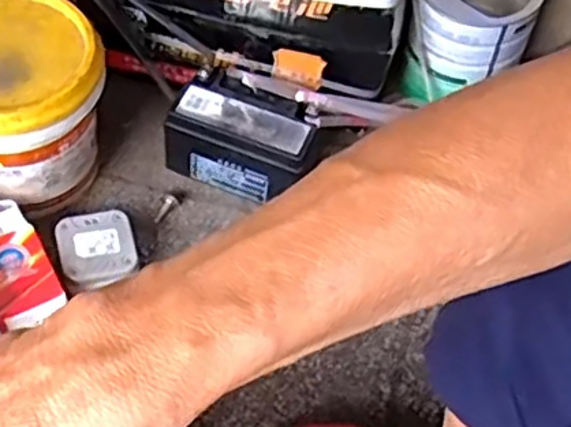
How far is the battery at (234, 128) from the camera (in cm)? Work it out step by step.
Opposite edges: (171, 107), (313, 168)
Real span ~ 16.2 cm
Apparent span = sqrt((313 - 171)**2 + (168 - 107)**2) = 155 px
Focal length ~ 760 px
Distance from the camera = focal length * real span / apparent span = 760 * 16.2 / 155 = 79.4 cm
